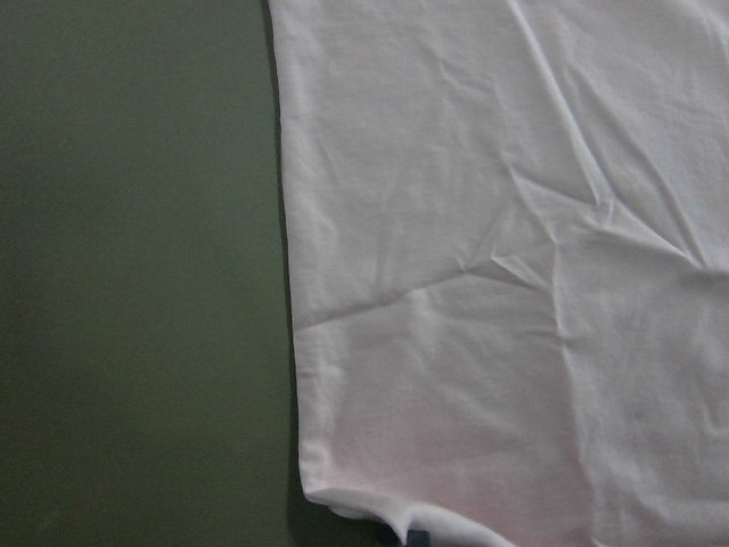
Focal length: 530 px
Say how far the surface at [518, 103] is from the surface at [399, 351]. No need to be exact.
116 millimetres

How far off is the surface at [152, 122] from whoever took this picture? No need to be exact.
201 millimetres

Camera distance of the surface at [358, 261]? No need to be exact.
202 millimetres

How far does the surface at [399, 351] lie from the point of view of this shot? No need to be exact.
198 millimetres

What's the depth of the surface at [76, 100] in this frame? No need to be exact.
199 millimetres

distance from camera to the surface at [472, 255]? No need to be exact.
208 millimetres

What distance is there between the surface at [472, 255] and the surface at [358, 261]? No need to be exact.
45 millimetres

